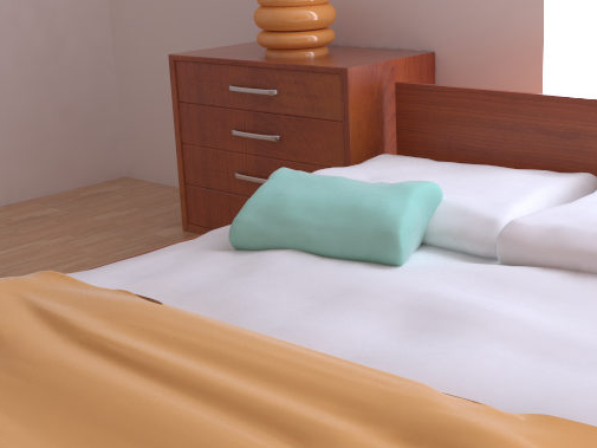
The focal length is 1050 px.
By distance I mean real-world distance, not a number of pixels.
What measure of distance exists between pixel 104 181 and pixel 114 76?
1.48 ft

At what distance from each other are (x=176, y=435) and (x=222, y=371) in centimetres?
23

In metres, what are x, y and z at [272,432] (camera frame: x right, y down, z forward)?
(-0.04, 0.29, 1.47)

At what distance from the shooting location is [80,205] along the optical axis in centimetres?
415

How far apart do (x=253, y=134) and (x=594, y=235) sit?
56.6 inches

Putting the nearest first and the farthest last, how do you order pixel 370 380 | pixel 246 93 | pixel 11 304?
pixel 370 380
pixel 11 304
pixel 246 93

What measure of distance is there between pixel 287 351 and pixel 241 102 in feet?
5.74

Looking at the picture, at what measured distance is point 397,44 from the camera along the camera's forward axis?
337cm

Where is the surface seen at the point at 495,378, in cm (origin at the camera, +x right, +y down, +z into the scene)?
(31, 25, 165)

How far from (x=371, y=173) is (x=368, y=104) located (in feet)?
1.41

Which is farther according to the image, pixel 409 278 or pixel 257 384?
pixel 409 278

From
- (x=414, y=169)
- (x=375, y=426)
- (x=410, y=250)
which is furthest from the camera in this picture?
(x=414, y=169)

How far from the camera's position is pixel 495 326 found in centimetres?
185

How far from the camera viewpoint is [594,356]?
5.71ft

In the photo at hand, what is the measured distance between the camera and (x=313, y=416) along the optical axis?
1.48 meters

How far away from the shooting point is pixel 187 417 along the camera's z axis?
59.2 inches

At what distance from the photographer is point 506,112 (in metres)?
2.84

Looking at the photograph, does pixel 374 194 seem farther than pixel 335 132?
No

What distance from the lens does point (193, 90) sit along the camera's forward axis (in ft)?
11.5

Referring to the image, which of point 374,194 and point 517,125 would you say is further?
point 517,125

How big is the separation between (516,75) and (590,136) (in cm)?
48

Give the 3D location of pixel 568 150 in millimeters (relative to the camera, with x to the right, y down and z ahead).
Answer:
(706, -192, 2730)

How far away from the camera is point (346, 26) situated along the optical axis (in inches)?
138
